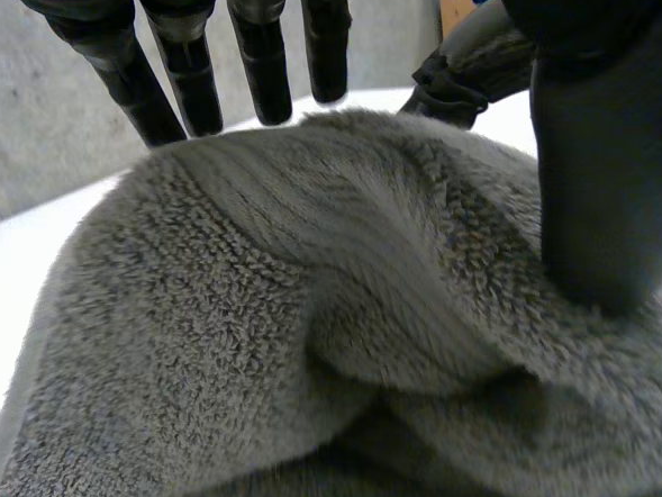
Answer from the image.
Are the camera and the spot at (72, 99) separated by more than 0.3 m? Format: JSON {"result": true}
